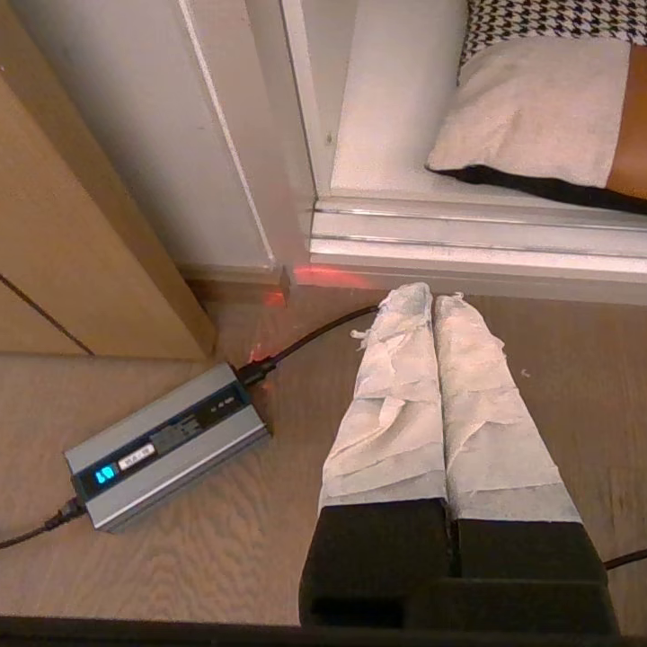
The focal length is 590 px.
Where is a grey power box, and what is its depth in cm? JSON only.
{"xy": [155, 450], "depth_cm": 66.0}
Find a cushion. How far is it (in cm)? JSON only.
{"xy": [607, 118], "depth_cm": 66.1}
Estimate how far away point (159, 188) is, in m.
0.607
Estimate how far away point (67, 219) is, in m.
0.470
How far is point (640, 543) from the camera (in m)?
0.655
